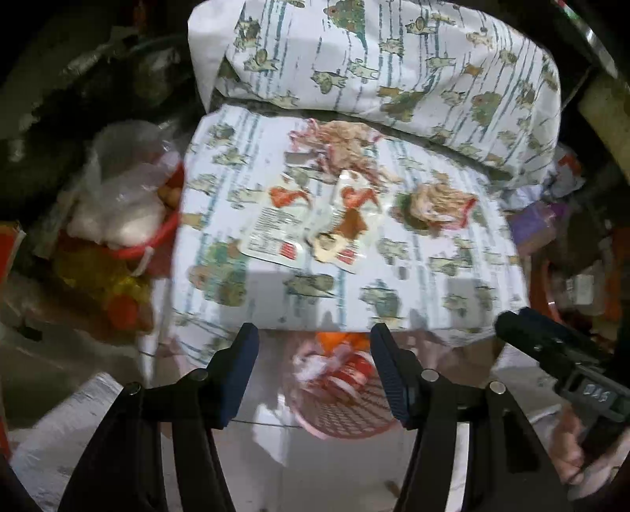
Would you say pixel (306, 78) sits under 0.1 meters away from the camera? no
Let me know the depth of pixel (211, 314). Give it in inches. about 8.7 inches
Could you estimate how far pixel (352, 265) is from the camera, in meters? about 0.270 meters
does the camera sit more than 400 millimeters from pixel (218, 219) no
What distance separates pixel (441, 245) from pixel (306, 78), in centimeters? about 31.9 centimeters
